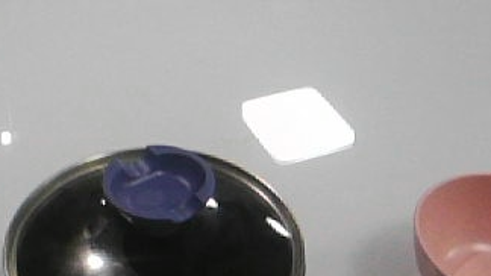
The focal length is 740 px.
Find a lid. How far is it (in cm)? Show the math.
Position in the image: (156, 255)
Opposite edges: (5, 268), (301, 245)
Size in the image = sqrt((301 - 5)^2 + (268 - 245)^2) = 297 px
Physical size: about 16.8 cm
Depth = focal length * physical size / size in the image = 740 * 16.8 / 297 = 41.9 cm
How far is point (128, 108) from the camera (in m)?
0.685
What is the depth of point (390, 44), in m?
0.799
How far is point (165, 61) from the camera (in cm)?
75.0
